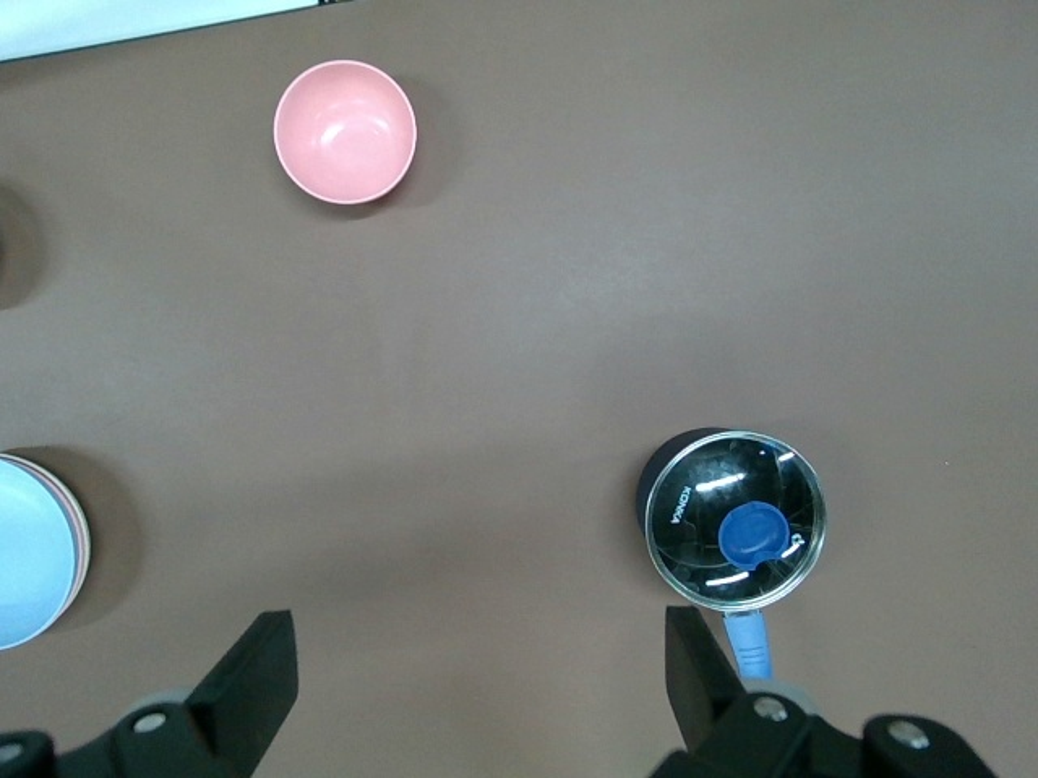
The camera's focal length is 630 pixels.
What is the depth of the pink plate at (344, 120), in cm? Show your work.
Physical span ≈ 13.5 cm
Edge pixels: (345, 60), (345, 203)
Apparent span = 203 - 60 = 143 px
Distance from the camera = focal length · physical span / apparent span = 630 · 13.5 / 143 = 59.5 cm
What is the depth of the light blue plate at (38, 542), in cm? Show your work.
Physical span ≈ 15.4 cm
Edge pixels: (38, 480), (38, 634)
Apparent span = 634 - 480 = 154 px
Distance from the camera = focal length · physical span / apparent span = 630 · 15.4 / 154 = 63.0 cm
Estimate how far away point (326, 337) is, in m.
0.66
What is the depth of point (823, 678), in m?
0.69
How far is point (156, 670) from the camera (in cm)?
68.3
